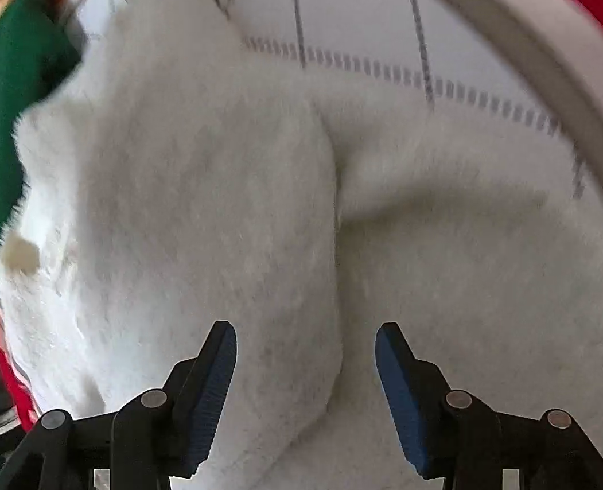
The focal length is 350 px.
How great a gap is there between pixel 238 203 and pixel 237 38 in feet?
0.309

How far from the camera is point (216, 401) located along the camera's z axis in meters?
0.090

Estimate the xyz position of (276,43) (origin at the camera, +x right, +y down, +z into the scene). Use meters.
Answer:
(-0.013, -0.102, 0.157)

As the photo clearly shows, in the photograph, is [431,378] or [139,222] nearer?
[431,378]

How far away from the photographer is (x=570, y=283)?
0.349 feet

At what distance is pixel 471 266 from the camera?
0.125 meters

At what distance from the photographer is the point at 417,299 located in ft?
0.443

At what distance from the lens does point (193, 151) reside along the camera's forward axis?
0.485 feet

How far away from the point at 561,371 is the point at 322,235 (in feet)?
0.382

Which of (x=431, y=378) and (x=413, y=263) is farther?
(x=413, y=263)

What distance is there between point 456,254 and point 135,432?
12.2cm

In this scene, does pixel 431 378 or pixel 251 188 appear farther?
pixel 251 188

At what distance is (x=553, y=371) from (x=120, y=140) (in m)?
0.230

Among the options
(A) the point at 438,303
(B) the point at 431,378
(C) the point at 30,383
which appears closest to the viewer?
(B) the point at 431,378

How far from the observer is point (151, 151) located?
15.5cm

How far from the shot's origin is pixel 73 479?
52mm

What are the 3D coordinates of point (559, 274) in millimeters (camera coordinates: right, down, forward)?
(99, 12, 108)

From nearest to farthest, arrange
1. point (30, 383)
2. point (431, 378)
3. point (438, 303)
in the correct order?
point (431, 378) → point (438, 303) → point (30, 383)

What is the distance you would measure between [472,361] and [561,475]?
0.079 metres

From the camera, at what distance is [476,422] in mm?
67

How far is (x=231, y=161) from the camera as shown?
14.3cm

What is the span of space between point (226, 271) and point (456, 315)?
0.310 ft

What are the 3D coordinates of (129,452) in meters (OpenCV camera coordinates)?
(-0.035, 0.042, 0.056)
